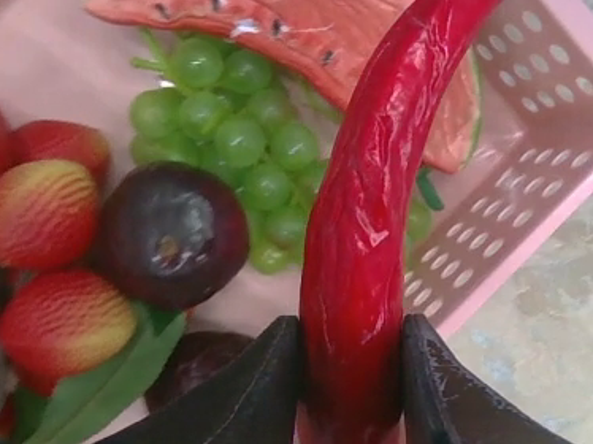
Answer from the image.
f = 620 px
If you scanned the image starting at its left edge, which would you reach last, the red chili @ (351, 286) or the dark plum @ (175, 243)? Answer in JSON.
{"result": "the red chili"}
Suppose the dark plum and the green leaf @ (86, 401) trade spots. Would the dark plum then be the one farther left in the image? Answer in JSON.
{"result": "yes"}
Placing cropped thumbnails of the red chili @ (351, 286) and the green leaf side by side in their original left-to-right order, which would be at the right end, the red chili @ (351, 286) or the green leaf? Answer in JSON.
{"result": "the red chili"}
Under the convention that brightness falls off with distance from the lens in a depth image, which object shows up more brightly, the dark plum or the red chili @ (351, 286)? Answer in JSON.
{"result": "the red chili"}
